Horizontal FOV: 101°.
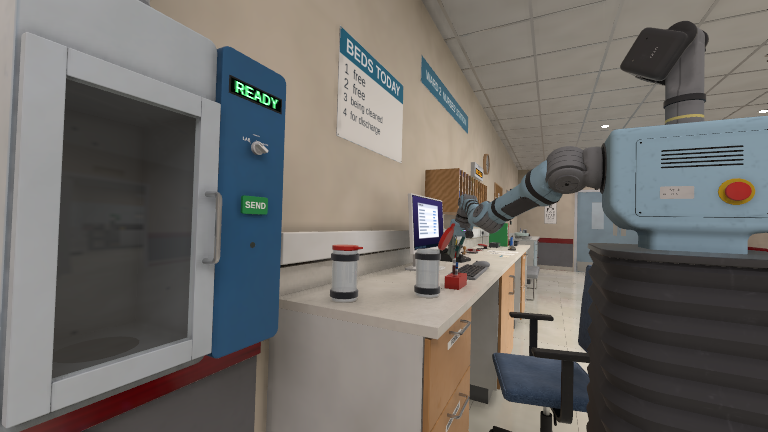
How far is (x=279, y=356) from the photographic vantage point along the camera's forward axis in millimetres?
1079

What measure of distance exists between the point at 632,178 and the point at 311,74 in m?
1.124

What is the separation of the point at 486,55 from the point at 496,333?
250.8 cm

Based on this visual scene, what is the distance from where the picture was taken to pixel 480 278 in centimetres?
162.0

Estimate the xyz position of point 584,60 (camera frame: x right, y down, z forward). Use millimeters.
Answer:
(1941, -1505, 3105)

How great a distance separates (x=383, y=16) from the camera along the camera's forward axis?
1.813 metres

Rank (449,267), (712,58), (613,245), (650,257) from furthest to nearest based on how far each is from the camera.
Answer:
(712,58)
(449,267)
(613,245)
(650,257)

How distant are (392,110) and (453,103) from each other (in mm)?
1412

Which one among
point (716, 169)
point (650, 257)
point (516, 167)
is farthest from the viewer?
point (516, 167)

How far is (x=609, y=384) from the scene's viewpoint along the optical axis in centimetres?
59.2

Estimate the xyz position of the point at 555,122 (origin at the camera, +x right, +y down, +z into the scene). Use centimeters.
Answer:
(265.6, -144.8, 496.6)

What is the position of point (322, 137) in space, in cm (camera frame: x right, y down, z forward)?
(-25.8, -33.0, 134.6)

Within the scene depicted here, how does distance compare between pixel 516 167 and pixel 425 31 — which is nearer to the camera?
pixel 425 31

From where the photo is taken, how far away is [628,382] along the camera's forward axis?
0.544m

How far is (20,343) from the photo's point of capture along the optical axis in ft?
1.335

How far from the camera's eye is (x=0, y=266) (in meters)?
0.410

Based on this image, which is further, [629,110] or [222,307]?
[629,110]

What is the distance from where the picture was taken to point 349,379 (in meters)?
0.949

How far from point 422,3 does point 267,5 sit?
1.668 m

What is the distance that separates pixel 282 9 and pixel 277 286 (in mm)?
974

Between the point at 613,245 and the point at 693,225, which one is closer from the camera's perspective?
the point at 693,225

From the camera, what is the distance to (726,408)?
47.8 centimetres

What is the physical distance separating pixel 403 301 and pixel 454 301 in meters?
0.181
